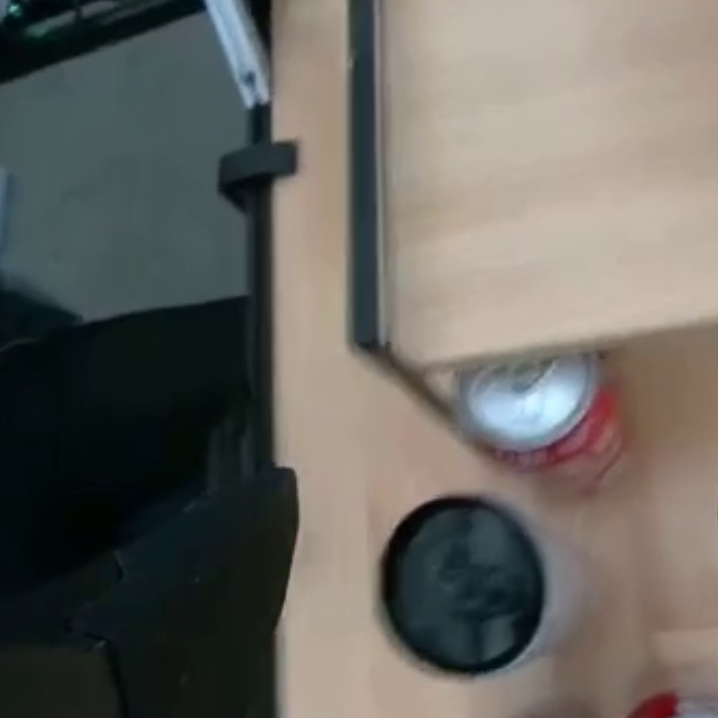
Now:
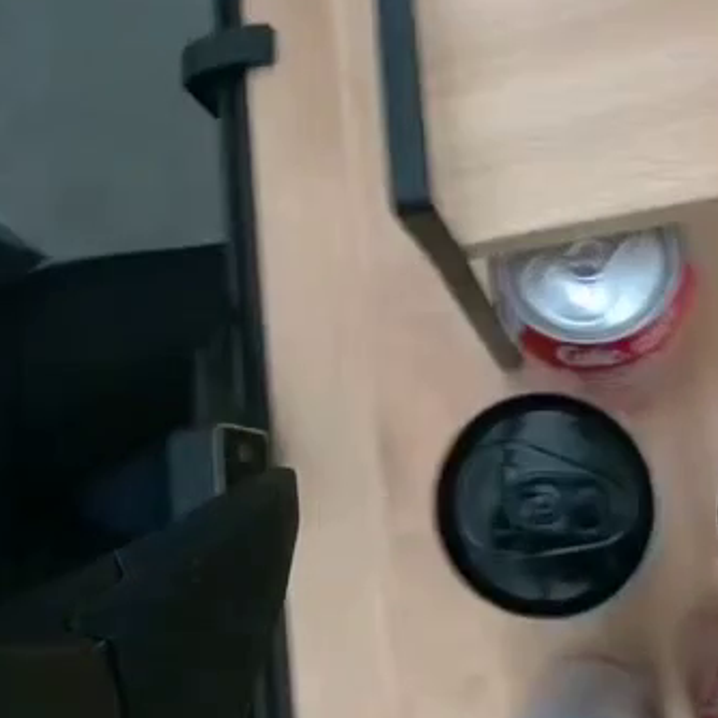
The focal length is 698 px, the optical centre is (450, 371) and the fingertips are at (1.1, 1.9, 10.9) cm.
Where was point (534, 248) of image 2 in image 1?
[478, 367]
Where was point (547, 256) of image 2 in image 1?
[489, 374]
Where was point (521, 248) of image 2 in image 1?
[466, 368]
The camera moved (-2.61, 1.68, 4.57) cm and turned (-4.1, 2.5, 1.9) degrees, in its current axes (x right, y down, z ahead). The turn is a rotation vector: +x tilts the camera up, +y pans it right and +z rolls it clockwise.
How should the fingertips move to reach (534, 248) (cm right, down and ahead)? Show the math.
Same point in image 1: (478, 367)
Lens distortion: small
Corrected for the turn = (478, 367) rotated by (4.1, -2.5, -1.9) degrees = (447, 317)
Shift in x = 447 - 534 = -87 px
Pixels from centre = 447 - 450 = -3 px
Depth = (focal length · move right - pixels from centre · move ahead) / shift = (698 · (-2.61) - (-3) · 4.57) / (-87) = (-1821.78 - (-13.71)) / (-87) = -1808.07 / (-87) = 20.8 cm
Right of the camera = (x - centre x) · depth / focal length = (534 - 450) · 20.8 / 698 = 2.5 cm
Down from the camera = (y - centre y) · depth / focal length = (248 - 371) · 20.8 / 698 = -3.7 cm
From the fingertips = (right, down, depth) - fingertips = (2.5, -3.7, 20.8) - (1.1, 1.9, 10.9) = (1.4, -5.6, 9.9) cm
Would the fingertips close on that exact spot? no
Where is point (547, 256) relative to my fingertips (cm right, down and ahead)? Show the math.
Same point in image 1: (489, 374)
Lens distortion: small
Corrected for the turn = (489, 374) rotated by (4.1, -2.5, -1.9) degrees = (458, 323)
Shift in x = 458 - 547 = -89 px
Pixels from centre = 458 - 450 = 8 px
Depth = (focal length · move right - pixels from centre · move ahead) / shift = (698 · (-2.61) - 8 · 4.57) / (-89) = (-1821.78 - 36.56) / (-89) = -1858.34 / (-89) = 20.9 cm
Right of the camera = (x - centre x) · depth / focal length = (547 - 450) · 20.9 / 698 = 2.9 cm
Down from the camera = (y - centre y) · depth / focal length = (256 - 371) · 20.9 / 698 = -3.4 cm
From the fingertips = (right, down, depth) - fingertips = (2.9, -3.4, 20.9) - (1.1, 1.9, 10.9) = (1.8, -5.3, 10.0) cm
Would the fingertips close on that exact spot? no
